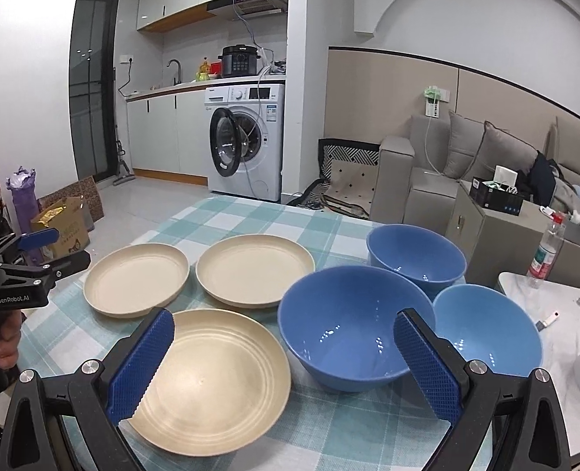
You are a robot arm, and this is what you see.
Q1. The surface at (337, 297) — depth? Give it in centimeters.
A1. Approx. 33.1 cm.

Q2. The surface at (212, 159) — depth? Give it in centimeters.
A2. Approx. 194.4 cm.

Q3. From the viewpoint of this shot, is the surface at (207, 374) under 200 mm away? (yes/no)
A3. No.

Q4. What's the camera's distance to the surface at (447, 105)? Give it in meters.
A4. Approx. 1.591 m.

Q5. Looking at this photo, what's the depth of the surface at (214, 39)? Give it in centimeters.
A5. Approx. 203.5 cm.

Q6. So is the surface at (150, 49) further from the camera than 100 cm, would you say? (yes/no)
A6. Yes.

